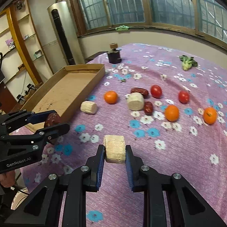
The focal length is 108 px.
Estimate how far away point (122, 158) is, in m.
0.10
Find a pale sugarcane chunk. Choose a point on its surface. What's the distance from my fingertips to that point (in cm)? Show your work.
Where the fingertips would meet: pixel (114, 149), depth ~ 12.9 cm
Pale sugarcane chunk: pixel (115, 148), depth ~ 10.5 cm
Forward = object depth - fingertip depth = 10.5 - 12.9 = -2.4 cm
Right of the fingertips ~ 0.0 cm
Down from the fingertips ~ -0.8 cm
Total distance = sqrt(forward**2 + right**2 + down**2) = sqrt((-2.4)**2 + 0.0**2 + (-0.8)**2) = 2.5 cm
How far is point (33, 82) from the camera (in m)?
1.54
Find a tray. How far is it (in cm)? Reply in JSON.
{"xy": [69, 91], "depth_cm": 32.5}
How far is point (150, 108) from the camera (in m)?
0.21
